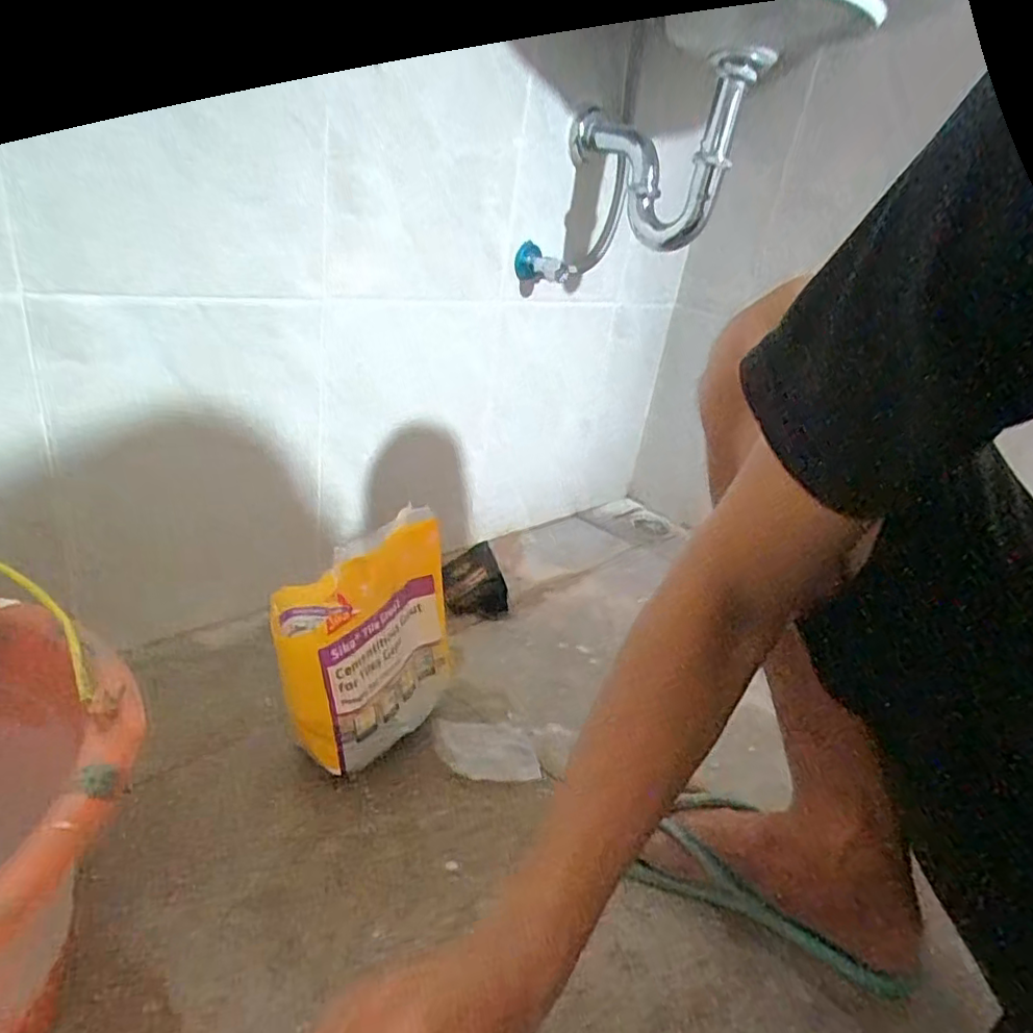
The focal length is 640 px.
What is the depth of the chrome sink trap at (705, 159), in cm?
81.8
